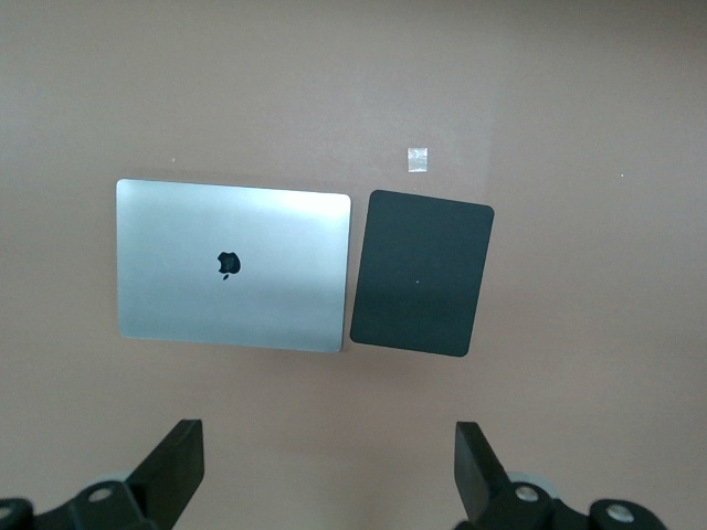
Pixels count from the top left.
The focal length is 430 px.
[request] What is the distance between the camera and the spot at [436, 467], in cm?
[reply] 61.2 centimeters
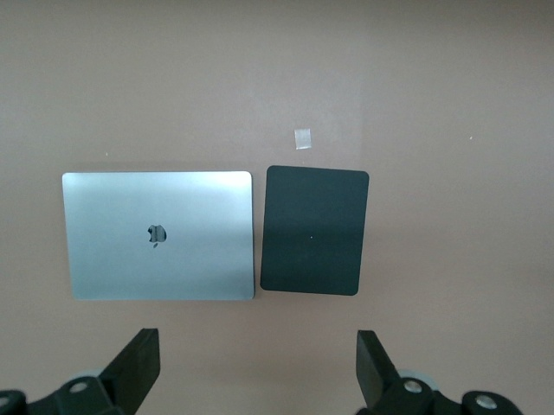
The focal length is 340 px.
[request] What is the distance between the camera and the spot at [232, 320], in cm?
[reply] 56.8 centimeters
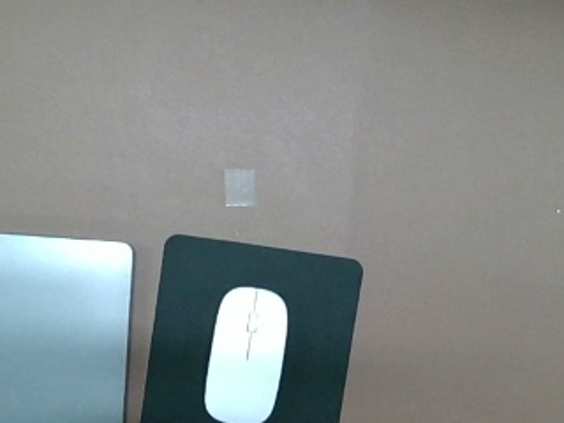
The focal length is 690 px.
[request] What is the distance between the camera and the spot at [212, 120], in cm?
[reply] 55.4 centimeters
